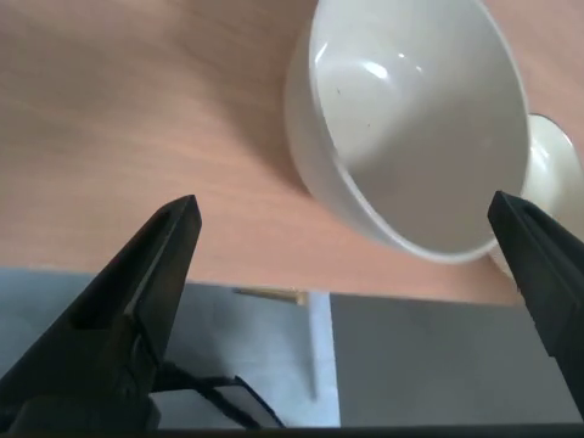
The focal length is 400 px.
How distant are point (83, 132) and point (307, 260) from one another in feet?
0.373

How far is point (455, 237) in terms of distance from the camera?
0.628 ft

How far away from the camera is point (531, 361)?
0.518 meters

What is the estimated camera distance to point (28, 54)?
0.501ft

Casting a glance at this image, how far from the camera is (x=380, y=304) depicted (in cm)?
78.7

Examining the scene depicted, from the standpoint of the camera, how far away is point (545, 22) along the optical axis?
1.251 ft

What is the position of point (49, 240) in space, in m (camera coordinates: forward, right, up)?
(0.154, -0.091, -0.008)

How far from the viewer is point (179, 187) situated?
174mm

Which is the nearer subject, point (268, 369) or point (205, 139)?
point (205, 139)

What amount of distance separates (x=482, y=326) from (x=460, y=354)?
6.6 centimetres

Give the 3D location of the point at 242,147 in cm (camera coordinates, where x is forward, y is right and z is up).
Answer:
(19.2, -2.3, 3.4)

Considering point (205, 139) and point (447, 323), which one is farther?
point (447, 323)

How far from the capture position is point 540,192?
1.050 feet

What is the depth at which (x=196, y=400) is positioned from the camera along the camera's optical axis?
703 mm

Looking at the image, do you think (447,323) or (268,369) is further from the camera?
(268,369)

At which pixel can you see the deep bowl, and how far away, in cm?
[416, 134], 22.9 cm

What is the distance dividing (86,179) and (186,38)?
79 mm

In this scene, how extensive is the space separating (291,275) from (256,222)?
33mm
